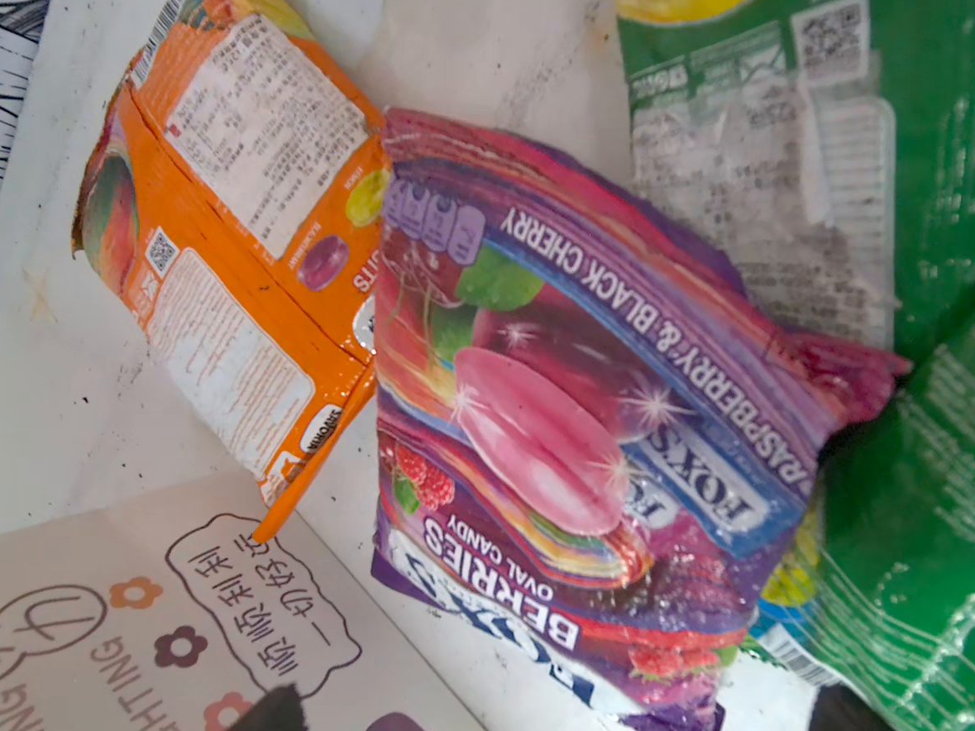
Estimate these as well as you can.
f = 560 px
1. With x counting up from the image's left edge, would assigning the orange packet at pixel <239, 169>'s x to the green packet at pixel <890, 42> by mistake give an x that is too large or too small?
too small
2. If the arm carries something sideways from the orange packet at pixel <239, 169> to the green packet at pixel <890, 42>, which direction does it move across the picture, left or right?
right
